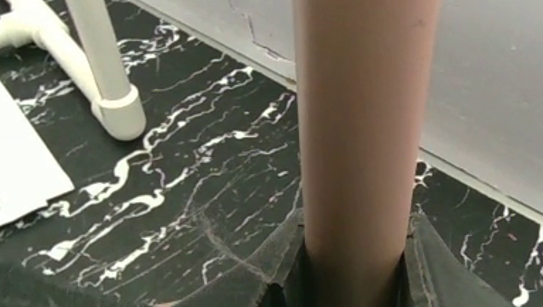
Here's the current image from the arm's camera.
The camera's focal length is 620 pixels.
measured depth of the spot at <47, 0> (mm):
751
the spot at <440, 207> depth from viewpoint (mm):
501
distance camera to the spot at <247, 170> (mm):
546
real distance the spot at <440, 207> to the spot at <431, 12> (mm):
449
